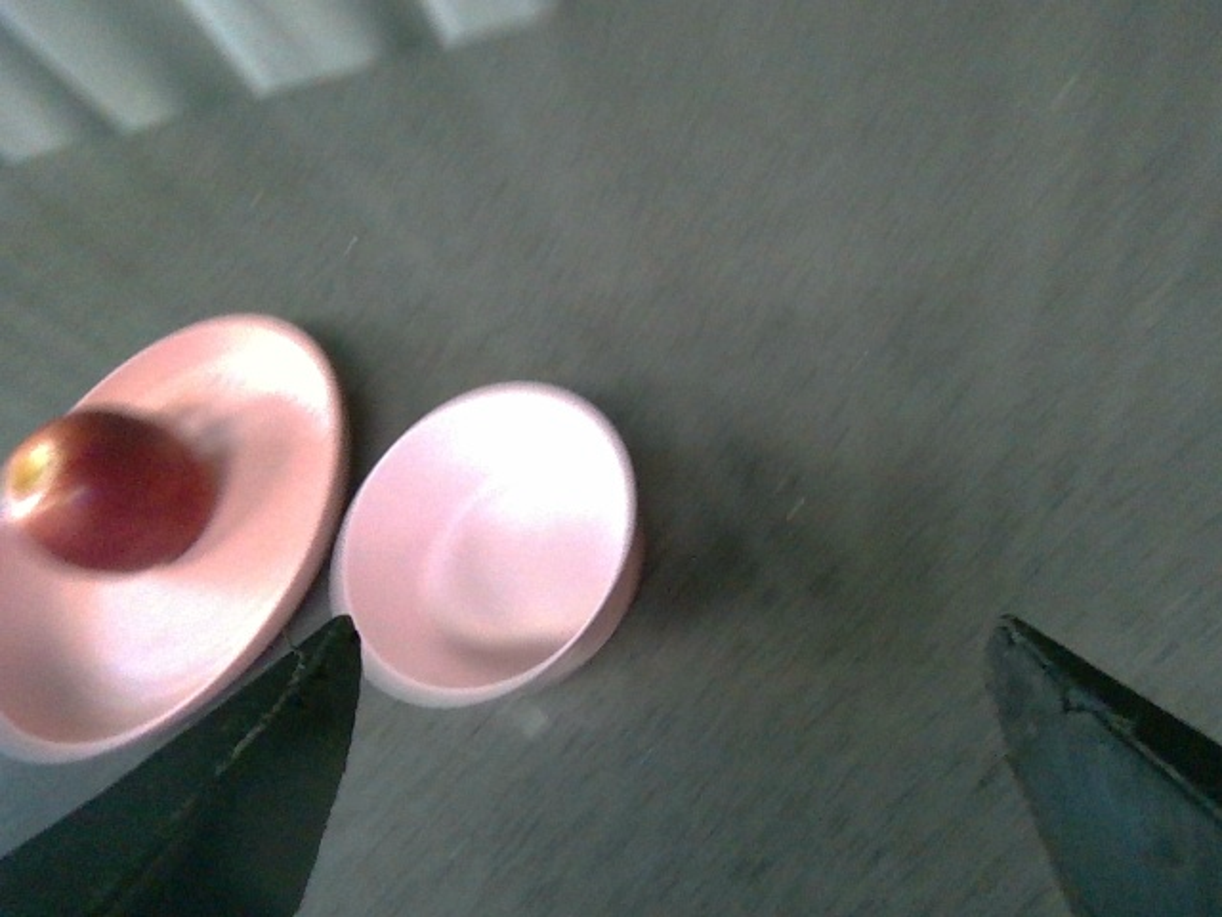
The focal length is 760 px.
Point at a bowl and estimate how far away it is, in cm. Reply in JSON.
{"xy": [485, 572], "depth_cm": 32.6}
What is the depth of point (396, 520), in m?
0.328
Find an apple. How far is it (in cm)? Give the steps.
Pixel: (104, 486)
Opposite edges: (58, 557), (160, 424)
Apparent span = sqrt((160 - 58)**2 + (557 - 424)**2) = 168 px
True span ~ 7.8 cm
Distance from the camera = focal length * true span / apparent span = 760 * 7.8 / 168 = 35.3 cm
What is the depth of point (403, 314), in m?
0.432
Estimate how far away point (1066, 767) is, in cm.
8.5
